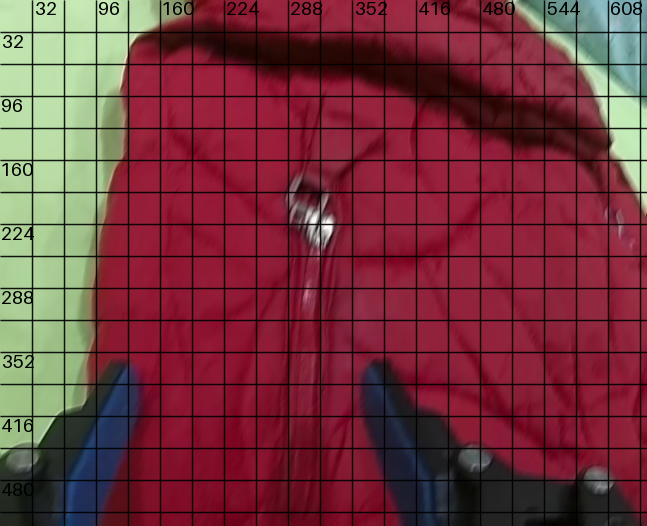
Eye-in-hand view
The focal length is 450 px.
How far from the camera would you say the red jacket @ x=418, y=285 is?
Close to 19 cm.
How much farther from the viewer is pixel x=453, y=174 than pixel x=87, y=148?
Around 6 cm, I think.
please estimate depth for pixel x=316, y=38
It's 22 cm away.
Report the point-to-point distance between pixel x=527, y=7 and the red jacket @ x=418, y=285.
Somewhere around 65 cm.
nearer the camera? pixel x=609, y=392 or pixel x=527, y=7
pixel x=609, y=392
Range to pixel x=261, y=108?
Approximately 20 cm.
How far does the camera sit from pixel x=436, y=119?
Looks like 27 cm.
